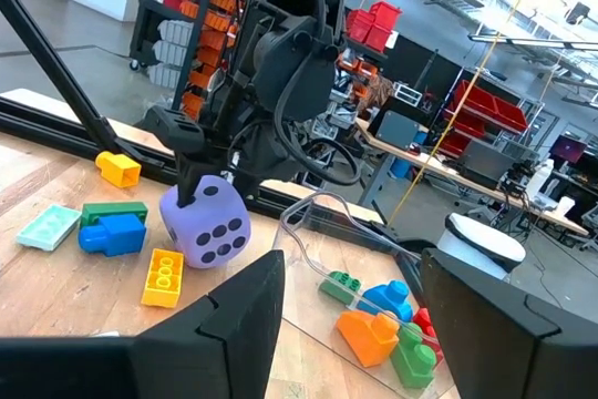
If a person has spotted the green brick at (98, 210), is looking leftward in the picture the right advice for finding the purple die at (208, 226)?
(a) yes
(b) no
b
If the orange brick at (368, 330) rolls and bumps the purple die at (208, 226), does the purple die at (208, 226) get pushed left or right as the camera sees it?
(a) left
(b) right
a
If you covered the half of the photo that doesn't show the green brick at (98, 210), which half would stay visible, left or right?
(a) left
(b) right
a
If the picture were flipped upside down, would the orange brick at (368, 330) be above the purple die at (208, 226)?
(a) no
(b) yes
b
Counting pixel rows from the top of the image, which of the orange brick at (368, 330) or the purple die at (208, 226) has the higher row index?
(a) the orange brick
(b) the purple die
a
